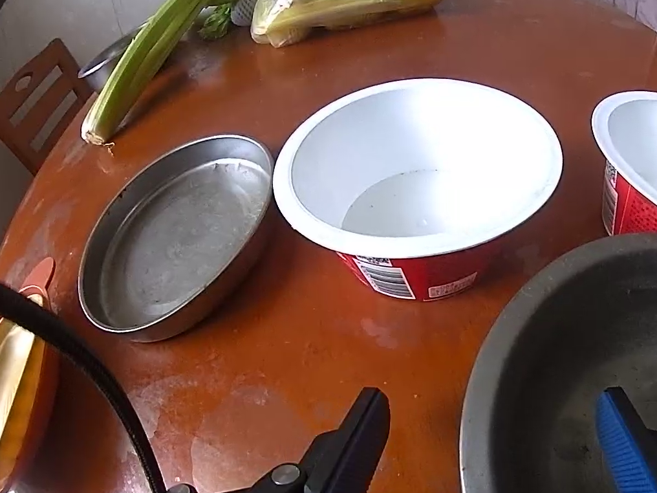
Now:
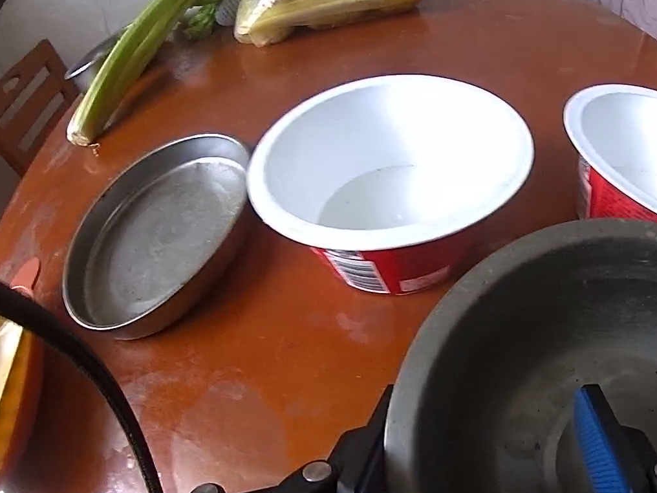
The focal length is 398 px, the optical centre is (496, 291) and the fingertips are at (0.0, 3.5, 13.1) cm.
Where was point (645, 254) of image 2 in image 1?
out of view
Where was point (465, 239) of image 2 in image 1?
[495, 246]
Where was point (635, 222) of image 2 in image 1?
out of view
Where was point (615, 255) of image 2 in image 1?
[655, 267]
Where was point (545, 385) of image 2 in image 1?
[591, 391]
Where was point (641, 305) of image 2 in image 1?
out of view
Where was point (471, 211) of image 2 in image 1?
[503, 219]
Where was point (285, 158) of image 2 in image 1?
[310, 161]
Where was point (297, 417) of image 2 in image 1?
[324, 421]
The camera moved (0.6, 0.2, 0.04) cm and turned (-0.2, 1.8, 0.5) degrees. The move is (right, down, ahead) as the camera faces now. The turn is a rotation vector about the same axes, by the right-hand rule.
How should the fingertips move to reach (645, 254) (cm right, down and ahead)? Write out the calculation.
In image 1: out of view, so can't triangulate
Depth ≈ 12.7 cm
Right of the camera ≈ 5.0 cm
Down from the camera ≈ -1.3 cm
Offset = (right, down, depth) - fingertips = (5.0, -1.3, 12.7) - (0.0, 3.5, 13.1) = (5.0, -4.8, -0.4) cm
Would closing now pinch that exact spot? no
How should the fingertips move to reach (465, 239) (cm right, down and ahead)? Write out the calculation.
In image 1: (495, 246)
Lens distortion: small
With the camera's turn undone = (495, 246) rotated by (0.2, -1.8, -0.5) degrees = (482, 245)
Disparity in x = 482 - 465 = 17 px
Pixels from centre = 482 - 496 = -14 px
Depth = (focal length * move right - pixels from centre * move ahead) / disparity = (398 * 0.6 - (-14) * 0.04) / 17 = (238.8 - (-0.56)) / 17 = 239.36 / 17 = 14.1 cm
Right of the camera = (x - centre x) * depth / focal length = (465 - 496) * 14.1 / 398 = -1.1 cm
Down from the camera = (y - centre y) * depth / focal length = (239 - 291) * 14.1 / 398 = -1.8 cm
Offset = (right, down, depth) - fingertips = (-1.1, -1.8, 14.1) - (0.0, 3.5, 13.1) = (-1.1, -5.3, 1.0) cm
Would closing now pinch that exact spot? no
